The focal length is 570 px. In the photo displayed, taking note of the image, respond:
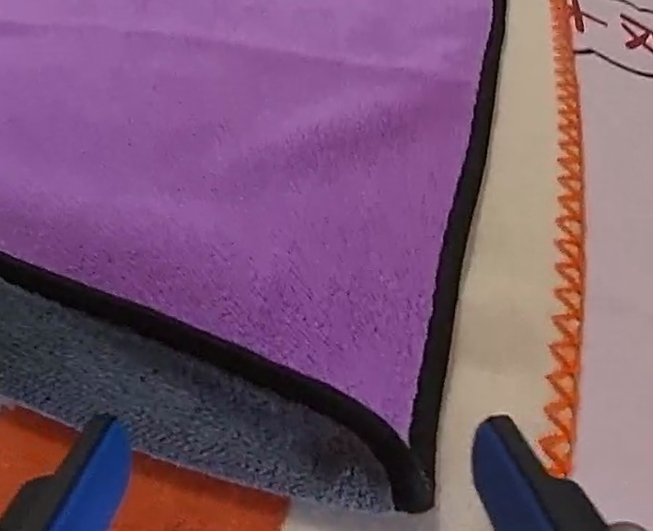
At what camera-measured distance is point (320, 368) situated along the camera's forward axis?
6.00 inches

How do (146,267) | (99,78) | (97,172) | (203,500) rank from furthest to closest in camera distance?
(99,78)
(97,172)
(146,267)
(203,500)

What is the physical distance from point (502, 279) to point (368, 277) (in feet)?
0.15

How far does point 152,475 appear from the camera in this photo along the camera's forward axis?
140 millimetres

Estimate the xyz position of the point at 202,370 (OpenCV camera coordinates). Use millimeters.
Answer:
(-31, 26, 137)

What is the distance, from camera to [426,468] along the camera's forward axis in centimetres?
14.0

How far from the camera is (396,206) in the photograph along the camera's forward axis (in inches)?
7.21

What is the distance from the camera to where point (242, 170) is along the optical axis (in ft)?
0.62

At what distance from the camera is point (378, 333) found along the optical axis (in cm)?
15.9

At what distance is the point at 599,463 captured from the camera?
0.477 ft

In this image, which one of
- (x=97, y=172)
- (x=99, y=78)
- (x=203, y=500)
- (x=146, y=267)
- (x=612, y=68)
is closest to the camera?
(x=203, y=500)

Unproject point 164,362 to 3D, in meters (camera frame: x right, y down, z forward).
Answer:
(-0.042, 0.025, 0.139)

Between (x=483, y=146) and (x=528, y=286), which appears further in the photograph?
(x=483, y=146)

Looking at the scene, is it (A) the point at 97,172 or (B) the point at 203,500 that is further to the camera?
(A) the point at 97,172

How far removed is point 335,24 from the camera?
235 millimetres

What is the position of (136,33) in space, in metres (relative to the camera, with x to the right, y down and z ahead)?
(-0.085, -0.106, 0.230)

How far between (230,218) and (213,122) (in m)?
0.05

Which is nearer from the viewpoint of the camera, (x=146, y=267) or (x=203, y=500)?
(x=203, y=500)

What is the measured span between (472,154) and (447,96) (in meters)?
0.03

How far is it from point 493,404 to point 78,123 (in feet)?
0.59

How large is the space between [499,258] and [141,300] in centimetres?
11.4

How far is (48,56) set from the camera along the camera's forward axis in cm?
22.3

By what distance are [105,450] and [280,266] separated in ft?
0.27
